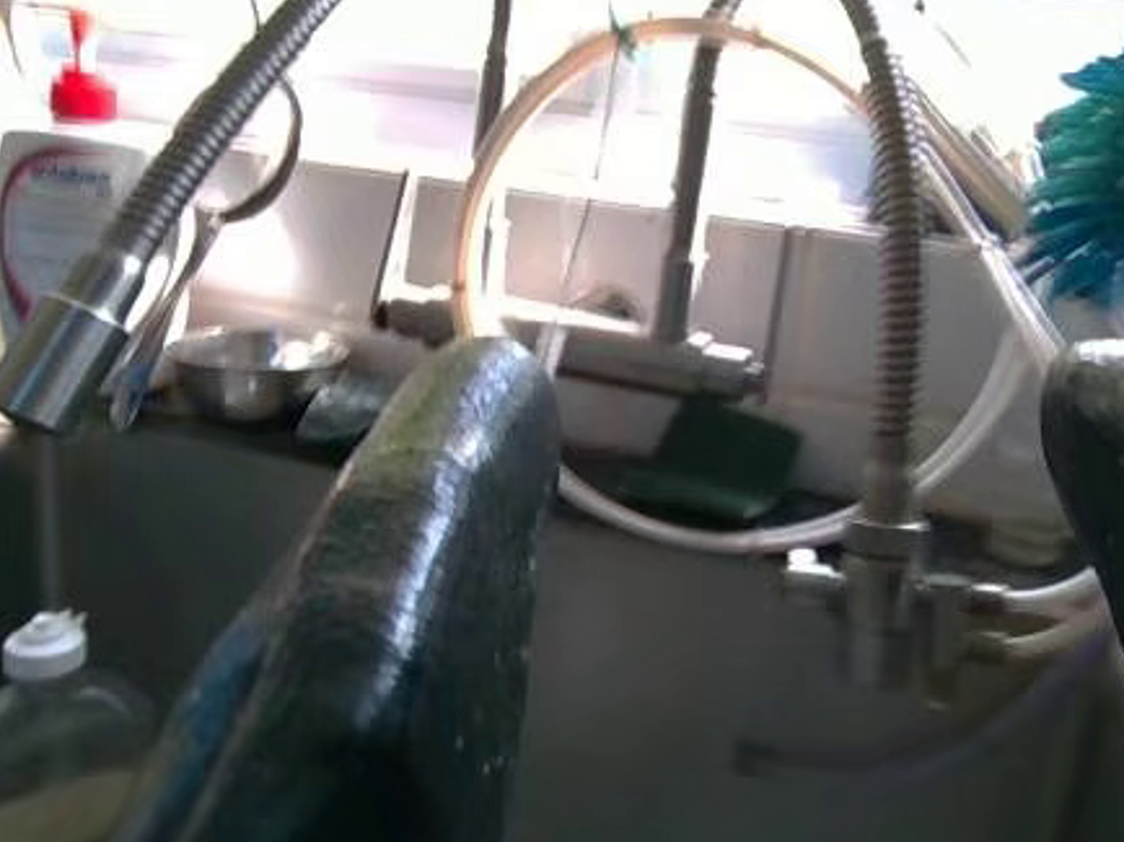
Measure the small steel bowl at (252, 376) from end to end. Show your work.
Physical size ≈ 8.2 cm
Endpoints: (173, 372), (331, 380)
Apparent size = sqrt((331 - 173)^2 + (380 - 372)^2) = 158 px
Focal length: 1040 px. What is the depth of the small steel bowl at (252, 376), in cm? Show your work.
Distance from the camera = focal length * physical size / apparent size = 1040 * 8.2 / 158 = 54.0 cm
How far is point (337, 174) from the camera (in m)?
0.539
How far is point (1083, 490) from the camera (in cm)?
8.9
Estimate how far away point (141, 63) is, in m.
0.557
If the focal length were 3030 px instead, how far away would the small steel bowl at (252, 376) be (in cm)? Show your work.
Distance from the camera = focal length * physical size / apparent size = 3030 * 8.2 / 158 = 157.3 cm
